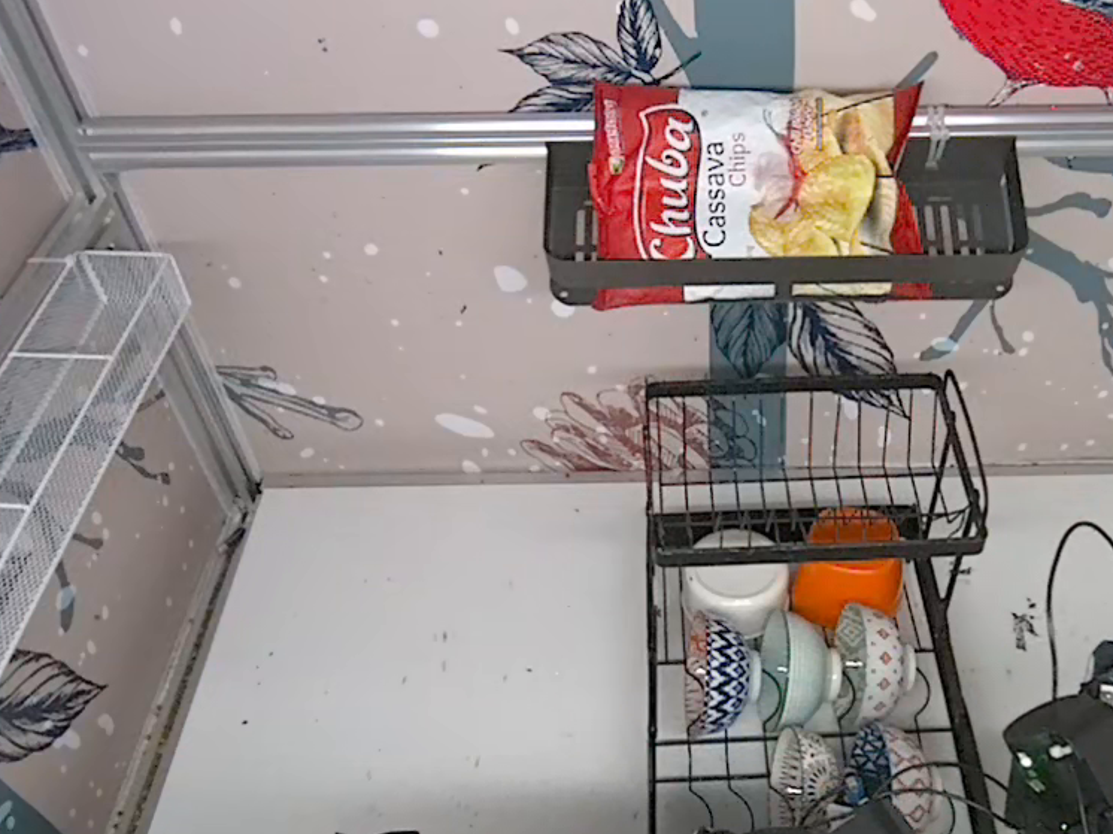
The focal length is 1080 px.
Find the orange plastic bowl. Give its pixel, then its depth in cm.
(819, 590), 105.3 cm
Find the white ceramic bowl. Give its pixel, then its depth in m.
(739, 578), 1.042 m
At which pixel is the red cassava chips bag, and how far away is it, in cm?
(678, 175), 89.4 cm
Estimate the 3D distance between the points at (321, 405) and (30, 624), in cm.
53.3
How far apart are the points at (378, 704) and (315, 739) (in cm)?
6.5
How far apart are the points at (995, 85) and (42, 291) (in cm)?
81.4
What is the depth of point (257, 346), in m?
1.142
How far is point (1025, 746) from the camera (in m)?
0.634
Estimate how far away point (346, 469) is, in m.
1.266
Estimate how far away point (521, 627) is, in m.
1.110
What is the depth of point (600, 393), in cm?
120.1
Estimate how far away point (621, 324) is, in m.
1.147
